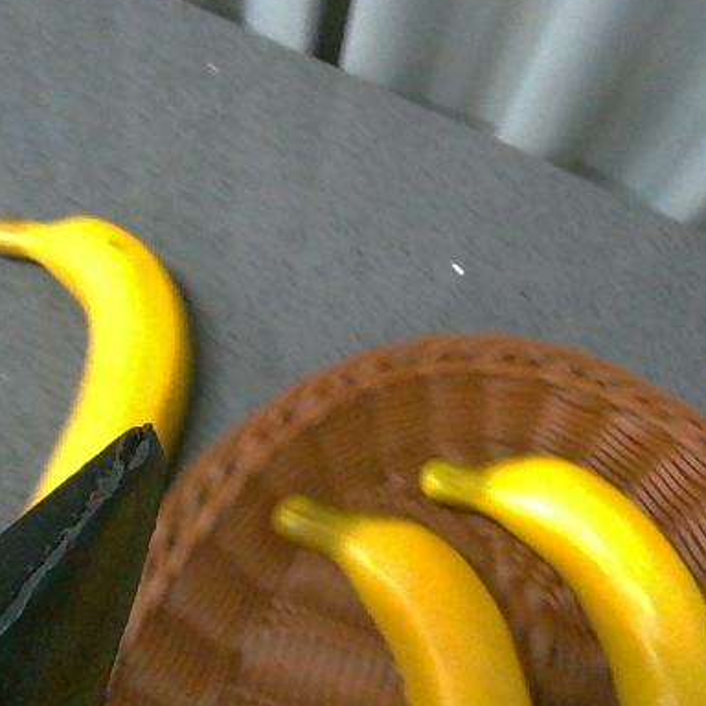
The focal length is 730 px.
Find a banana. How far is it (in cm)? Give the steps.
Location: (444, 627)
Edges: (377, 625), (464, 559)
Apparent span = sqrt((464 - 377)^2 + (625 - 559)^2) = 109 px
Physical span ≈ 3.7 cm
Distance from the camera = focal length * physical span / apparent span = 730 * 3.7 / 109 = 24.8 cm
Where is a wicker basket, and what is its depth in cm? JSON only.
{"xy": [243, 618], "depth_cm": 26.2}
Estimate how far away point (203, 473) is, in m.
0.241
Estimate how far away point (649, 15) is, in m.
0.412
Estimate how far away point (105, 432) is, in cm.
27.0
